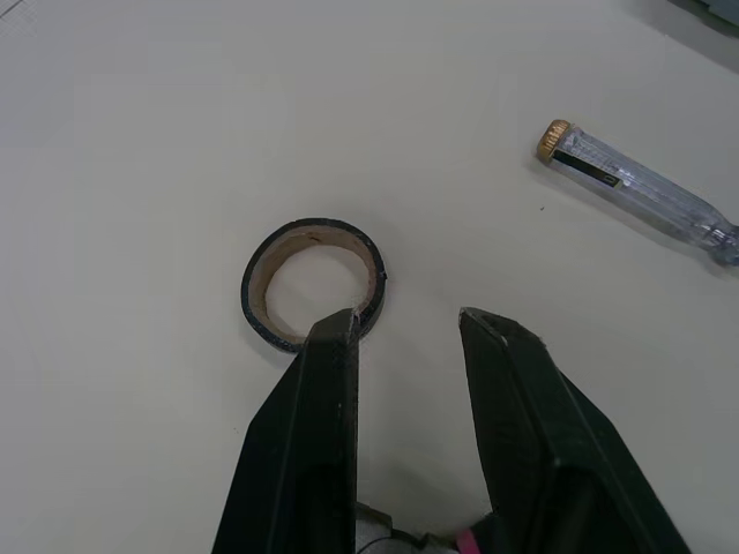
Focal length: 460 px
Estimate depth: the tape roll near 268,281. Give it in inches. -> 5.7 inches
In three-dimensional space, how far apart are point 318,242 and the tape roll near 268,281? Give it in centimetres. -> 2.0 centimetres
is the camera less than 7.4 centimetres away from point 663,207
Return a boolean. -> false
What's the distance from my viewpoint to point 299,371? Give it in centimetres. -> 7.3 centimetres
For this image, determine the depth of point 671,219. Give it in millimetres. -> 140 millimetres
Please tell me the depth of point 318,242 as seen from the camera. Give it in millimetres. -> 149 millimetres
